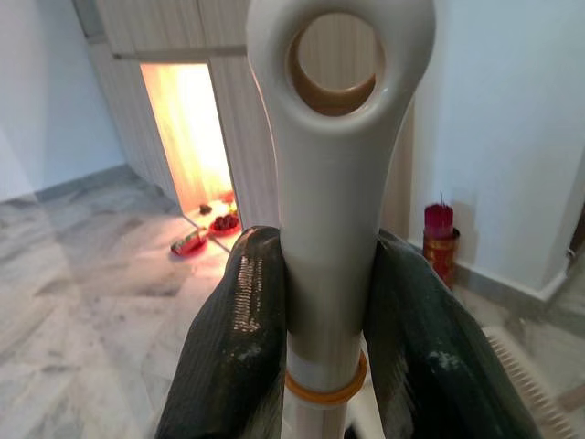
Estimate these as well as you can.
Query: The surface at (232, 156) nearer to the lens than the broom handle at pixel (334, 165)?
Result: no
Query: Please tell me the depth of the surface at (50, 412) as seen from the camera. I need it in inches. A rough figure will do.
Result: It's roughly 37 inches from the lens.
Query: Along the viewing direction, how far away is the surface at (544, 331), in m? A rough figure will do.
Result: About 1.00 metres.
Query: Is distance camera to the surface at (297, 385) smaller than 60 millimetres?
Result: no
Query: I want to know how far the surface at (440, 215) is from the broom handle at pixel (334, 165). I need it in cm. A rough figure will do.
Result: 103 centimetres
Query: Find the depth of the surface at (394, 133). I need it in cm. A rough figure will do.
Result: Depth: 7 centimetres.
